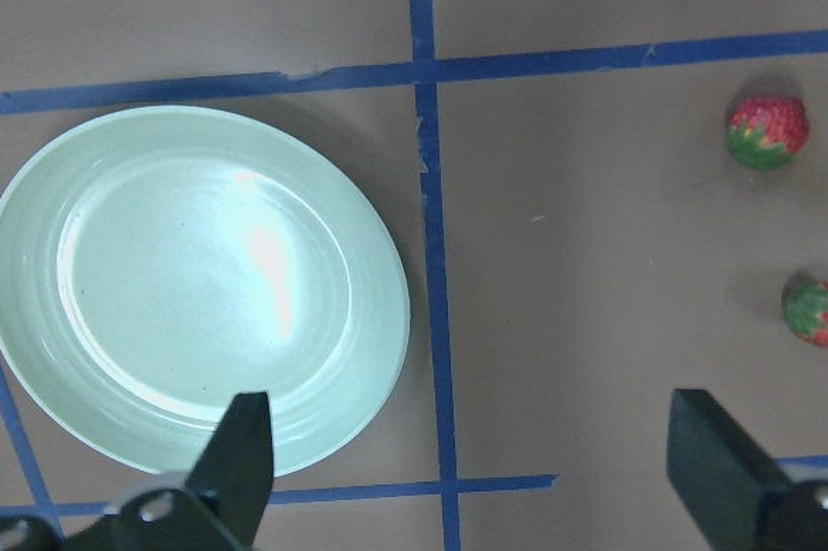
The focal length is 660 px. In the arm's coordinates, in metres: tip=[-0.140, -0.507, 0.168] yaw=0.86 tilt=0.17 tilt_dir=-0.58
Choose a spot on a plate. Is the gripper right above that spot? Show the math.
Plate: pixel (185, 261)
Spot straight below the gripper: (443, 198)
Error right in the picture: about -0.125 m
Error up in the picture: about -0.027 m
Picture right, in the arm's axes = (cos(yaw), sin(yaw)) = (cos(0.86), sin(0.86)) = (0.652, 0.758)
Picture up, in the arm's axes = (-sin(yaw), cos(yaw)) = (-0.758, 0.652)
Move = error right * picture right + error up * picture up = -0.125 * (0.652, 0.758) + (-0.027) * (-0.758, 0.652) = (-0.061, -0.112) m
Goal = tip + move = (-0.140, -0.507) + (-0.061, -0.112) = (-0.201, -0.619) m
Length of the move = sqrt((-0.061)^2 + (-0.112)^2) = 0.128 m
Lined up (within 0.02 m)? 0.128 >= 0.02, so no
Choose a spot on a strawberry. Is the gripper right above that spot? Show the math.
Strawberry: pixel (767, 128)
Spot straight below the gripper: (443, 198)
Error right in the picture: about 0.135 m
Error up in the picture: about 0.036 m
Picture right, in the arm's axes = (cos(yaw), sin(yaw)) = (cos(0.86), sin(0.86)) = (0.652, 0.758)
Picture up, in the arm's axes = (-sin(yaw), cos(yaw)) = (-0.758, 0.652)
Move = error right * picture right + error up * picture up = 0.135 * (0.652, 0.758) + 0.036 * (-0.758, 0.652) = (0.061, 0.126) m
Goal = tip + move = (-0.140, -0.507) + (0.061, 0.126) = (-0.079, -0.381) m
Length of the move = sqrt(0.061^2 + 0.126^2) = 0.140 m
Lined up (within 0.02 m)? 0.140 >= 0.02, so no
